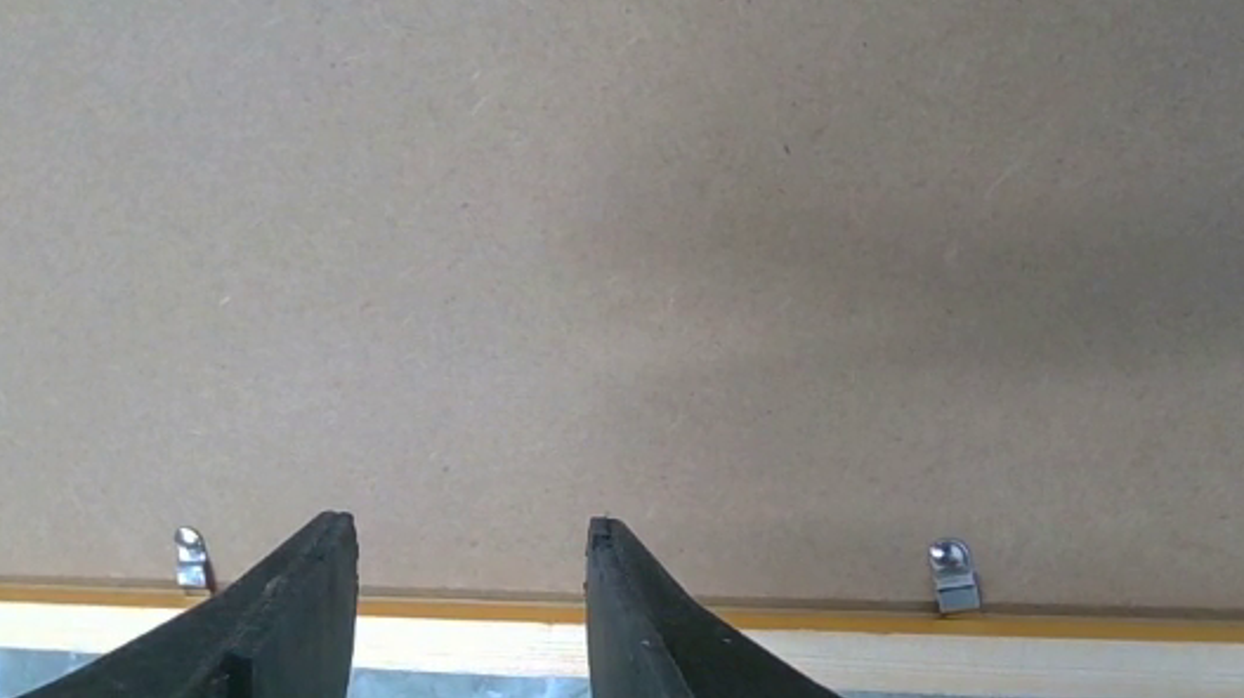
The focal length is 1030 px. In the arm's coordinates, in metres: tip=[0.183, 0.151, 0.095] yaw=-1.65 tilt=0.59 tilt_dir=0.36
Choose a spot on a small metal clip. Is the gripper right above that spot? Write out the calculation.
Small metal clip: at (957, 593)
Going straight down, the gripper lands at: (586, 369)
Offset right in the picture ≈ 0.082 m
Offset up in the picture ≈ -0.045 m
Picture right, in the arm's axes = (cos(yaw), sin(yaw)) = (cos(-1.65), sin(-1.65)) = (-0.079, -0.997)
Picture up, in the arm's axes = (-sin(yaw), cos(yaw)) = (0.997, -0.079)
Move = offset right × picture right + offset up × picture up = 0.082 × (-0.079, -0.997) + (-0.045) × (0.997, -0.079) = (-0.051, -0.078) m
New position = tip + move = (0.183, 0.151) + (-0.051, -0.078) = (0.132, 0.073) m
Distance to move = √((-0.051)² + (-0.078)²) = 0.093 m
Lined up (within 0.02 m)? 0.093 ≥ 0.02, so no
